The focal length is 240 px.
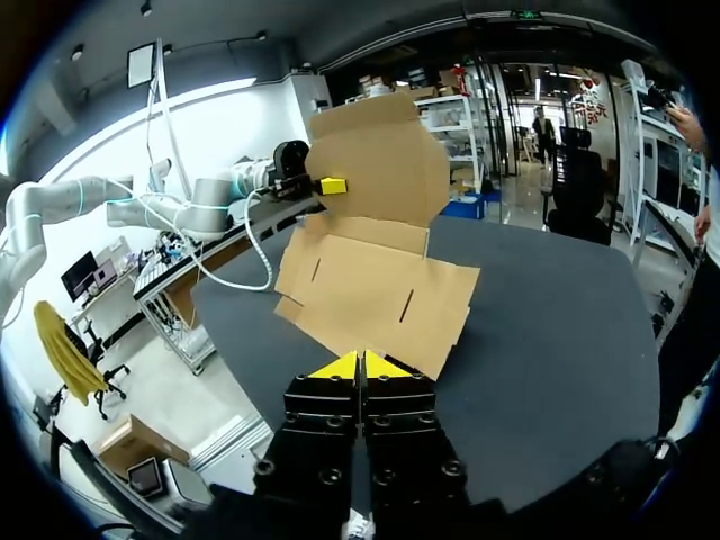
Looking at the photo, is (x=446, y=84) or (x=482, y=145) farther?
(x=482, y=145)

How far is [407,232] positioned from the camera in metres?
0.323

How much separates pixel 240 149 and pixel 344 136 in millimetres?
3501

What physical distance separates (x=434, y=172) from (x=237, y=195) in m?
0.444

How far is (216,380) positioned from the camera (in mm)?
1217

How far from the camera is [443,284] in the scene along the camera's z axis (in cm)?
28.1

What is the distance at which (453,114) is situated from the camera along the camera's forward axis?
2194 millimetres

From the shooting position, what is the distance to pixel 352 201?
369 mm

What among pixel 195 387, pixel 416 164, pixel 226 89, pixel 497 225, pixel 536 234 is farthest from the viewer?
pixel 226 89

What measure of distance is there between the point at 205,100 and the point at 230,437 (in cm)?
389.8

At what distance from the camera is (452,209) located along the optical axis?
2.347 m

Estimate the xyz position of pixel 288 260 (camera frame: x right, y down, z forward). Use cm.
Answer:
(-15.4, -2.1, 47.8)

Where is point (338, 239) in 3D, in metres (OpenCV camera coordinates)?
(-0.042, -0.055, 0.410)

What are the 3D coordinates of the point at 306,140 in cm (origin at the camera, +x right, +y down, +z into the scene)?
(-91.8, -214.4, 340.7)

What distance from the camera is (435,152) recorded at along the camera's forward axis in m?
0.237

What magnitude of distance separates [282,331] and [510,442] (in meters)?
0.390

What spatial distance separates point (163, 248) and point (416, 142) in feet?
5.346

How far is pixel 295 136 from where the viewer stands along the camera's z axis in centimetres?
344.5

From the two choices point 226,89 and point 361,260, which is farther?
point 226,89

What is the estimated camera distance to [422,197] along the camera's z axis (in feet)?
0.927

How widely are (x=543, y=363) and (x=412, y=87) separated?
2.972 meters

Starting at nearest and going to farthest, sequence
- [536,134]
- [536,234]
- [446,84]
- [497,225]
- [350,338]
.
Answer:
[350,338], [536,234], [497,225], [446,84], [536,134]

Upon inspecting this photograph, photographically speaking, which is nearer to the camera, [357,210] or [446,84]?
[357,210]
